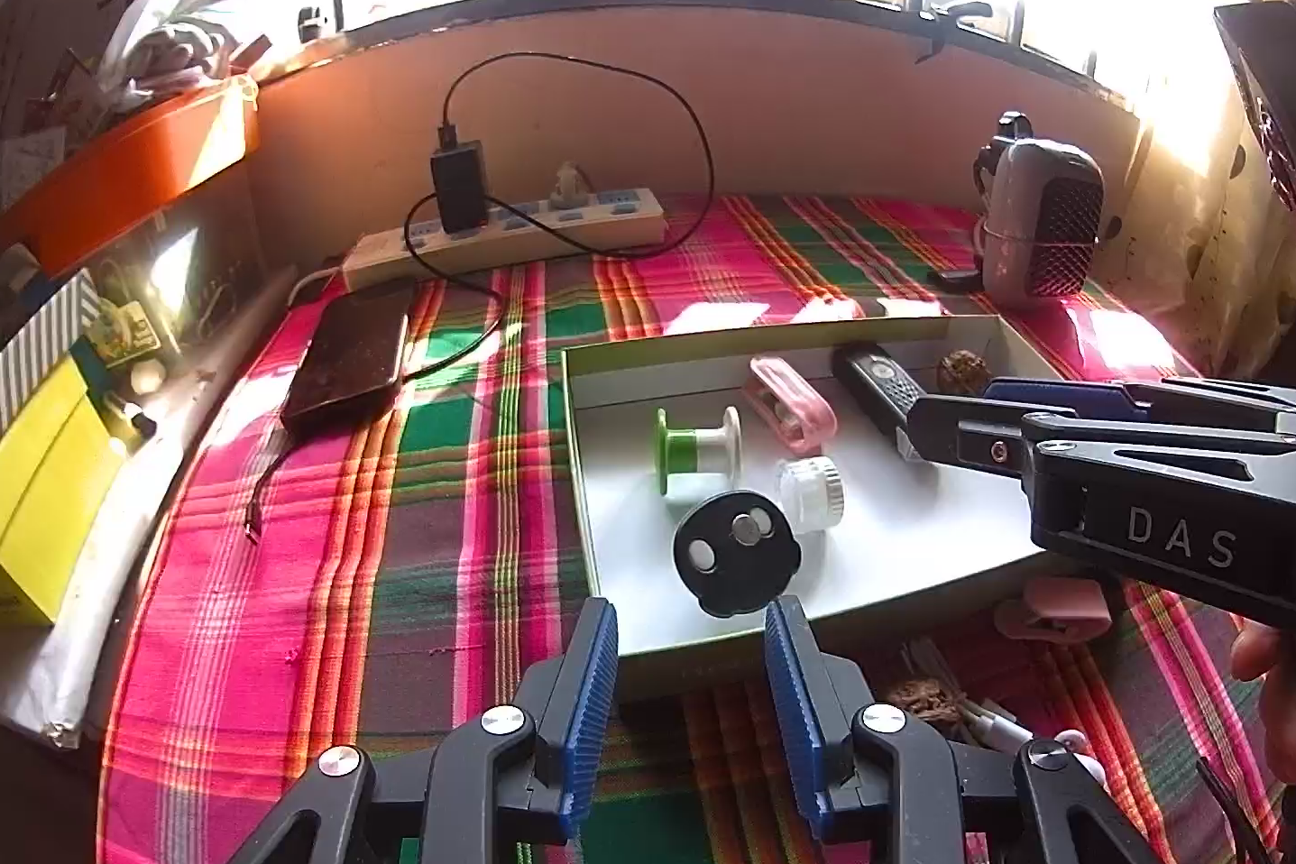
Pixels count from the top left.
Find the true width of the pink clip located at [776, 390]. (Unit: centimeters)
2.5 cm

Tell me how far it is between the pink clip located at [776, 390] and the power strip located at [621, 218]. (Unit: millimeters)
234 mm

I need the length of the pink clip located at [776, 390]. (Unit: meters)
0.049 m

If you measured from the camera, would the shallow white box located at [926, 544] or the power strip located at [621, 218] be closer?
The shallow white box

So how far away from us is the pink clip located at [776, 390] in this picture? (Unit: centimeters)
23.4 cm

